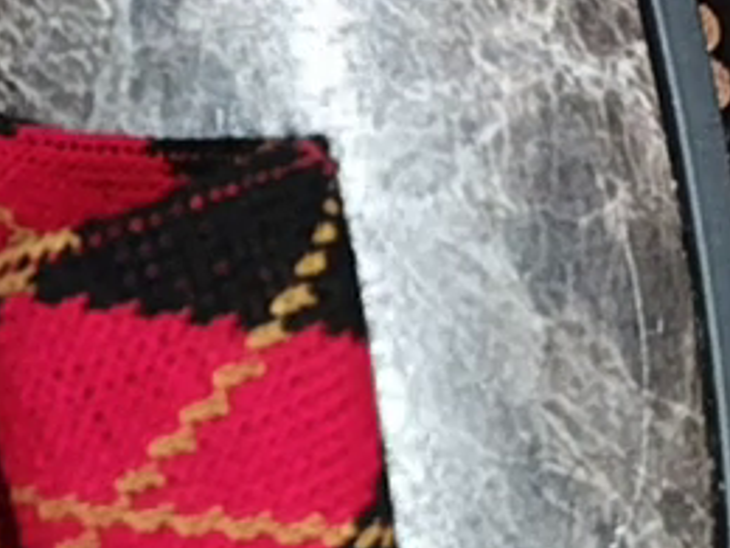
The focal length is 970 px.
Between the spot at pixel column 23, row 139 and the spot at pixel column 509, row 335, the greater distance from the camera belongs to the spot at pixel column 509, row 335.
From the lens, the spot at pixel column 450, row 66 is about 11.7 cm away.
In camera coordinates, the spot at pixel column 304, row 214 has a depth of 7.8 cm.
The segment joining the spot at pixel column 155, row 462 and the spot at pixel column 71, row 161 has a length of 3.0 cm.
Measured from the camera, the spot at pixel column 155, row 462 is 7.0 cm away.
Along the optical axis, the spot at pixel column 523, row 302 lies beyond the spot at pixel column 71, row 161 by 3.5 cm.
The estimated distance from the spot at pixel column 450, row 66 to the spot at pixel column 23, row 139 is 5.4 cm.
The spot at pixel column 509, row 335 and the spot at pixel column 304, row 214 are 4.7 cm apart.
